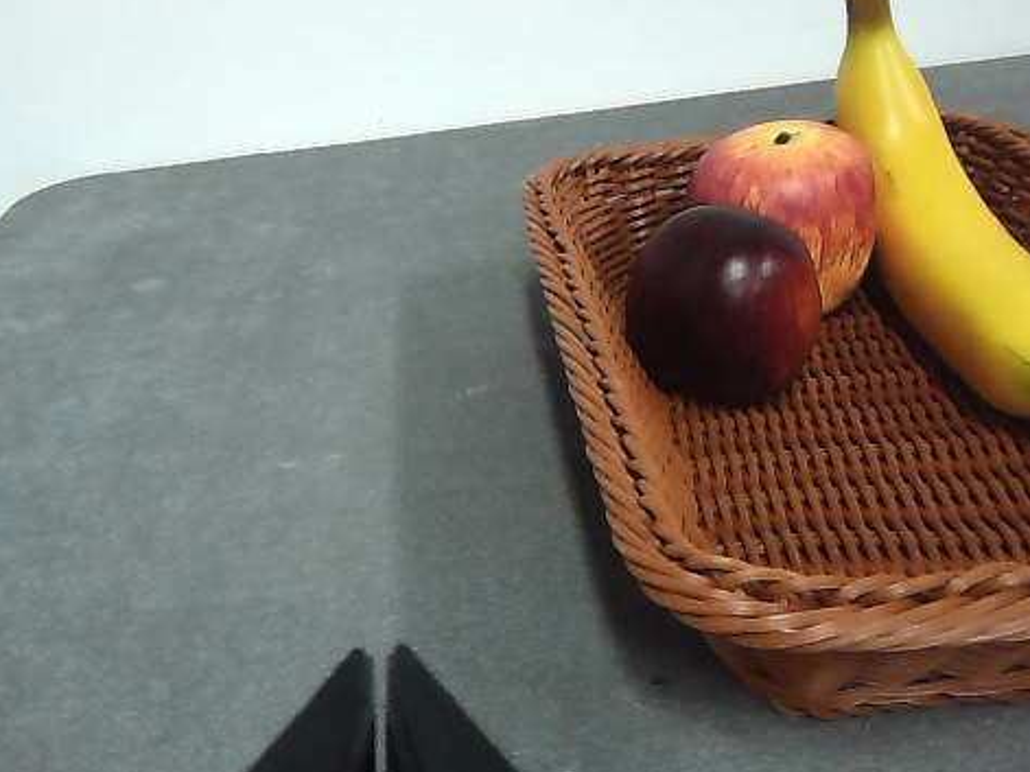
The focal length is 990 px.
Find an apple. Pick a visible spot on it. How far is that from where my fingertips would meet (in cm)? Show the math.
Where the fingertips would meet: at (389, 677), depth ≈ 12.3 cm
Apple: at (792, 184), depth ≈ 35.3 cm
Ahead = object depth - fingertip depth = 35.3 - 12.3 = 23.0 cm
Right of the fingertips ≈ 14.5 cm
Down from the fingertips ≈ -12.0 cm
Distance = √(ahead² + right² + down²) = √(23.0² + 14.5² + (-12.0)²) = 29.7 cm
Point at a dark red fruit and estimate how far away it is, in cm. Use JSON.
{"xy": [727, 305], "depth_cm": 32.0}
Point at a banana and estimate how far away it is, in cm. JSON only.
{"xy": [934, 219], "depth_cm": 35.5}
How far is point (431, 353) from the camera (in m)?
0.436
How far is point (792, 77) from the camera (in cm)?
68.7
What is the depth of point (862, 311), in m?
0.389
